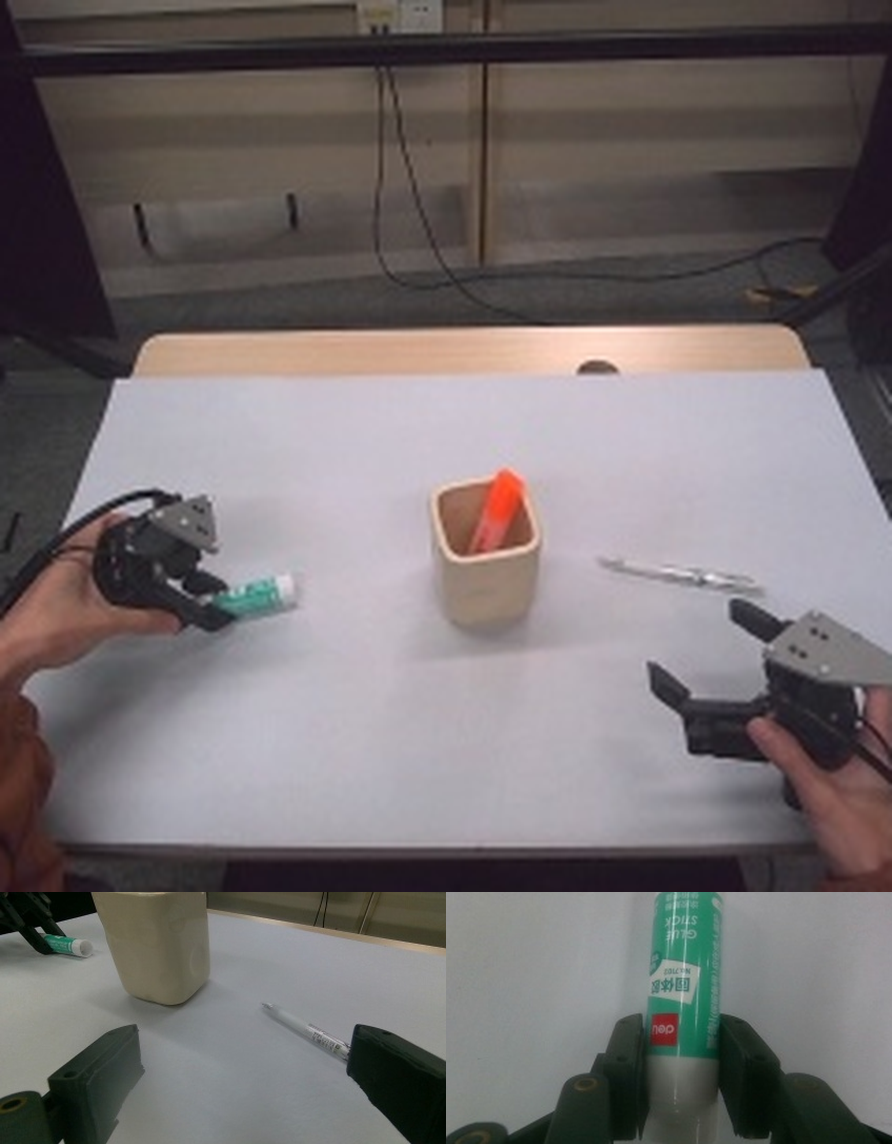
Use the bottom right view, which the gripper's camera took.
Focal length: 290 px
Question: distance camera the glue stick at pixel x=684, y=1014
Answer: The depth is 8.4 cm.

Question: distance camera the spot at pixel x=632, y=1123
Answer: The depth is 7.4 cm.

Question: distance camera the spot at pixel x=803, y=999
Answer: The depth is 11.9 cm.

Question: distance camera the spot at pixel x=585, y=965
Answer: The depth is 11.6 cm.

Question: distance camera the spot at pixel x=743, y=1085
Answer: The depth is 7.3 cm.

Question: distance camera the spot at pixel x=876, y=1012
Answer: The depth is 11.9 cm.

